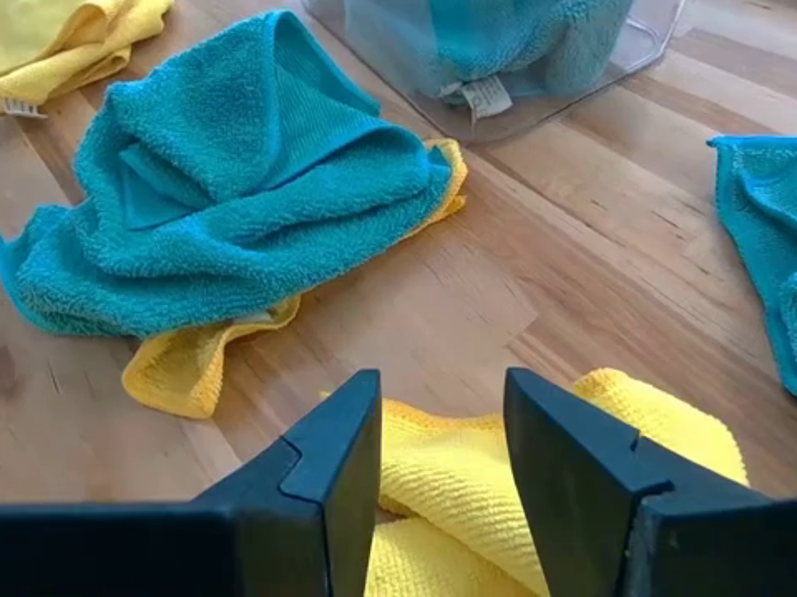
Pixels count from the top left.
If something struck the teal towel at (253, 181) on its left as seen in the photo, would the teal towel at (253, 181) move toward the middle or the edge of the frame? The middle.
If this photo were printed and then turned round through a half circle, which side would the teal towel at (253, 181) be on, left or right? Right.
